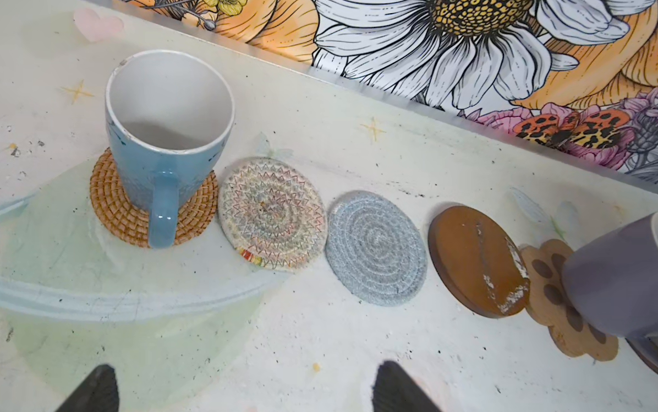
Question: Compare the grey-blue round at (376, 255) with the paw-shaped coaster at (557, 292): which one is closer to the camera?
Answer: grey-blue round

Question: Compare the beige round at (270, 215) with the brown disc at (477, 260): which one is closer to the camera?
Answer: beige round

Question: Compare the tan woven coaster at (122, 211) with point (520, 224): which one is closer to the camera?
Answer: tan woven coaster at (122, 211)

